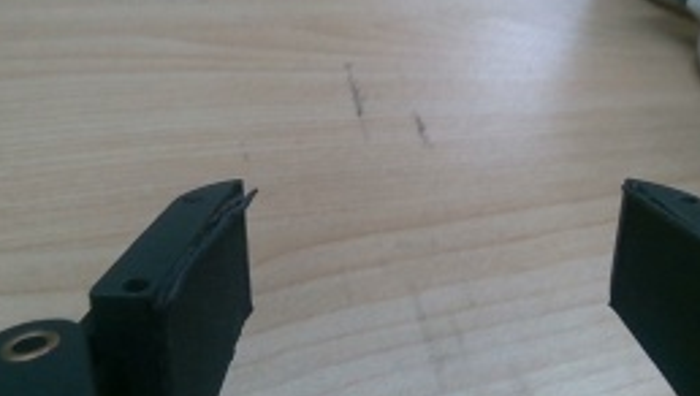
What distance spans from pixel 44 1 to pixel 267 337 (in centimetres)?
17.3

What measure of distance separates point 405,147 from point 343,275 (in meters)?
0.058

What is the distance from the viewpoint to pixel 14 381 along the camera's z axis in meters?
0.061

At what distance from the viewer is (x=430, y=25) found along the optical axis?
25.5 centimetres

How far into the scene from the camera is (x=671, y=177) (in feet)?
0.691

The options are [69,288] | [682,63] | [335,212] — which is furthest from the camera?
[682,63]

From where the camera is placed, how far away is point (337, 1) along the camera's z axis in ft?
0.851

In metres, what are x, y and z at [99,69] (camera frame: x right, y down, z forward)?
(-0.091, -0.047, 0.217)

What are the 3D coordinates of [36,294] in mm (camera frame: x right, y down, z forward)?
(-83, 26, 160)

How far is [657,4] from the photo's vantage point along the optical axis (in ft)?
0.940

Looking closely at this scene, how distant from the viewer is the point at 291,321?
16.2 cm

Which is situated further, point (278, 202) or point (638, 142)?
point (638, 142)

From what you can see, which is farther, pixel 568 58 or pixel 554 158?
pixel 568 58

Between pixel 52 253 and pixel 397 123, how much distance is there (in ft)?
0.389

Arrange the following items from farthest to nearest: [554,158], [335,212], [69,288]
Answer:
[554,158], [335,212], [69,288]

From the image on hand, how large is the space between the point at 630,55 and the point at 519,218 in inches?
4.67

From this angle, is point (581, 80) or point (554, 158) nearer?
point (554, 158)

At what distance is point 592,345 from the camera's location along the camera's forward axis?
6.50 inches

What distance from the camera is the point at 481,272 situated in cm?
17.7

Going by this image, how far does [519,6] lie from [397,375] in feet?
0.629

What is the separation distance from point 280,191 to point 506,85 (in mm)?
105

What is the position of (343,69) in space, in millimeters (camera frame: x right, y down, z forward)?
(-2, -51, 231)

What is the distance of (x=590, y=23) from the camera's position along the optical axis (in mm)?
269
